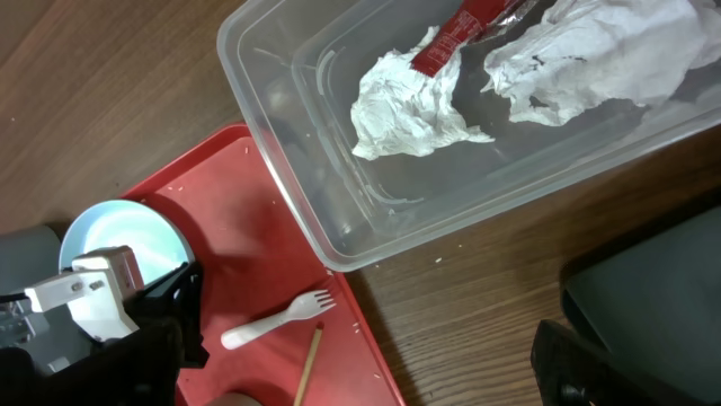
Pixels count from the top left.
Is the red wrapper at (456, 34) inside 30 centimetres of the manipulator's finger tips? yep
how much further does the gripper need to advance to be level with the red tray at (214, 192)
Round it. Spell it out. twenty-eight centimetres
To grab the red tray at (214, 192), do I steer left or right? left
